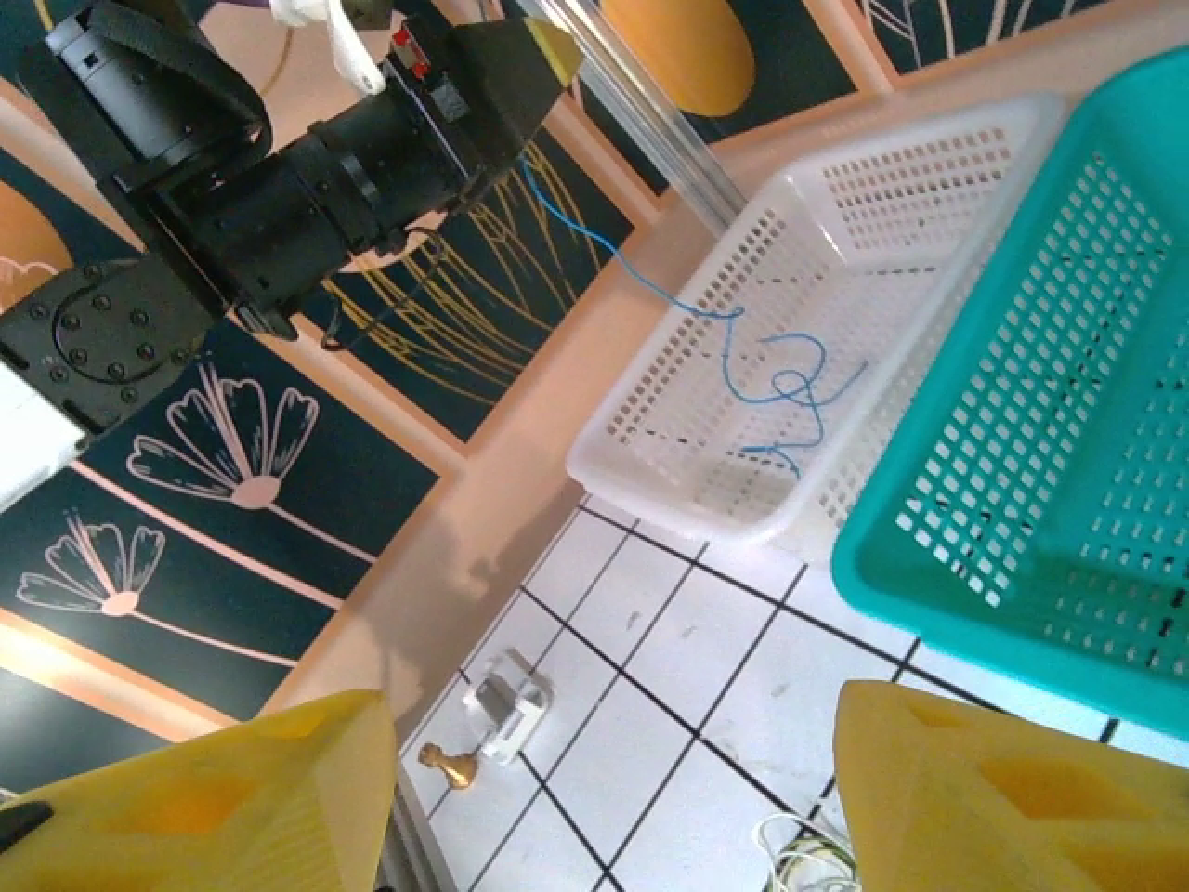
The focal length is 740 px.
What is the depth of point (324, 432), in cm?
70.9
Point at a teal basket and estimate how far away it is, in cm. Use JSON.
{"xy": [1017, 528], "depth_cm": 37.1}
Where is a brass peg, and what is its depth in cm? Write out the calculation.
Pixel: (459, 770)
Edge pixels: (419, 760), (477, 774)
Size in the image = sqrt((477 - 419)^2 + (774 - 760)^2) = 60 px
True size: about 4.9 cm
Depth = focal length * true size / size in the image = 740 * 4.9 / 60 = 60.4 cm
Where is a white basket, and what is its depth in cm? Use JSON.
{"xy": [861, 249], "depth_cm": 64.1}
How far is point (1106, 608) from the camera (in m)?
0.342
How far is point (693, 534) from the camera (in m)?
0.426
